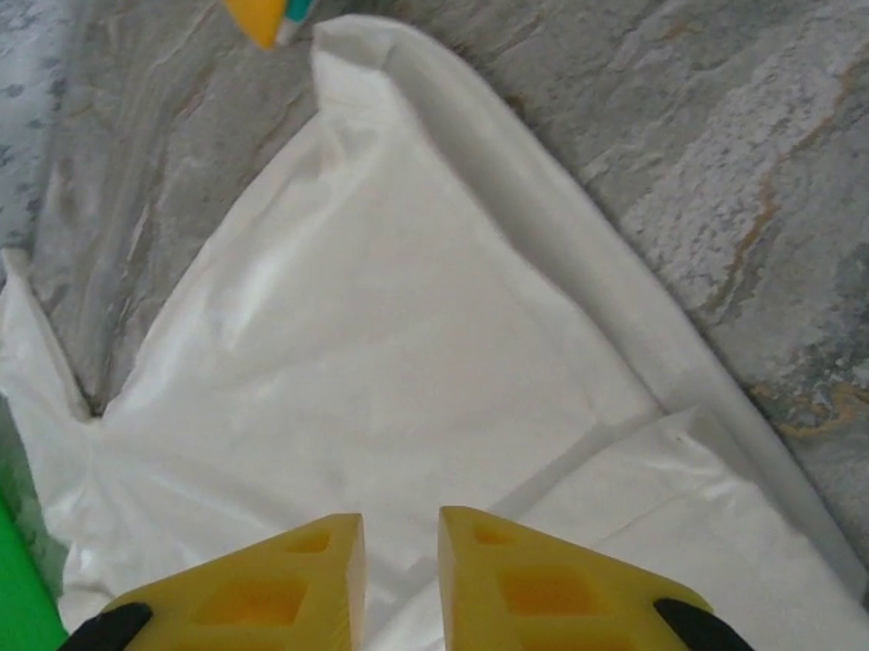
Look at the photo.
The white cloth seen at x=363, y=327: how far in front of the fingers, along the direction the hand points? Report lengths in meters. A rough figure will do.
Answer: That'd be 0.17m.
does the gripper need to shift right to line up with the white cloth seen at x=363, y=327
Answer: No
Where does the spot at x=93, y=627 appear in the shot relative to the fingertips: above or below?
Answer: The spot at x=93, y=627 appears below the fingertips in the shot.
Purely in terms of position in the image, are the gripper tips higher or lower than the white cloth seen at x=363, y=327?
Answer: In the image, the gripper tips appear lower than the white cloth seen at x=363, y=327.
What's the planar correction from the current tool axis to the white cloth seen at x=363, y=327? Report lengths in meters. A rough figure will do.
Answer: You'd move 0.01m to the left and 0.05m down.
